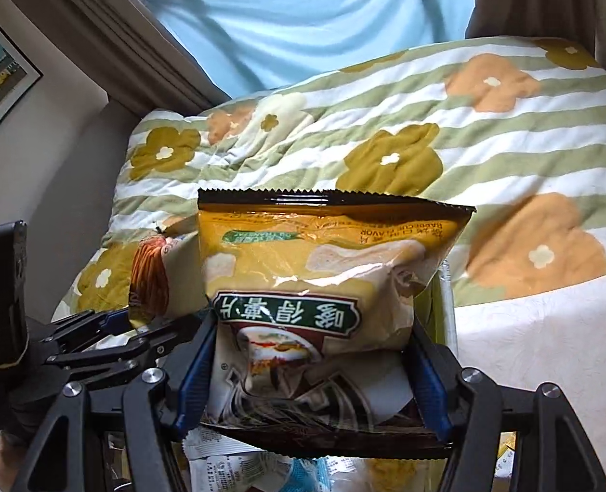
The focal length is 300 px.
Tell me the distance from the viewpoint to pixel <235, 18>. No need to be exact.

Roughly 1001 mm.

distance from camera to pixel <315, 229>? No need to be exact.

Roughly 101 mm.

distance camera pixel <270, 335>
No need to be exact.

Roughly 83 mm.

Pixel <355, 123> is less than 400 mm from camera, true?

No.

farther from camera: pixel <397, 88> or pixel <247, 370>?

Pixel <397, 88>.

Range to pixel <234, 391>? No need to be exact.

Roughly 86 mm.

